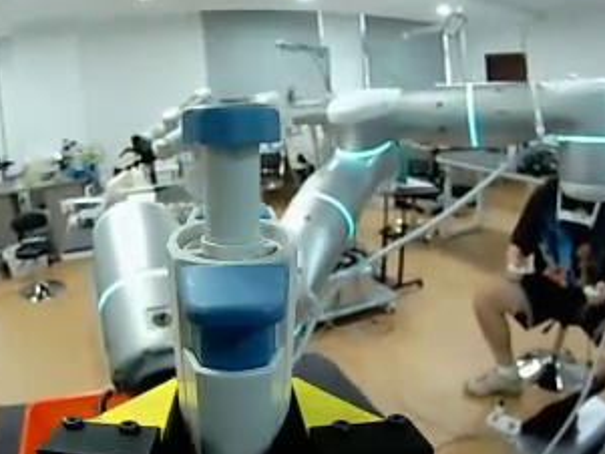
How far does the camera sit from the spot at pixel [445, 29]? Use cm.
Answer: 449.8 cm.
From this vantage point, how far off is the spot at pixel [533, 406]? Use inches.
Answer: 64.2 in.
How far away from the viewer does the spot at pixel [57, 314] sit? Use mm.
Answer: 2524 mm.
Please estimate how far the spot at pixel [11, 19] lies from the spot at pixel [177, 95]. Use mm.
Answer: 2293 mm.
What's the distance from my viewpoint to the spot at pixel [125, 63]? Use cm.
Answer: 462.3 cm.
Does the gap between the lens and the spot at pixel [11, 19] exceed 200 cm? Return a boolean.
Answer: True
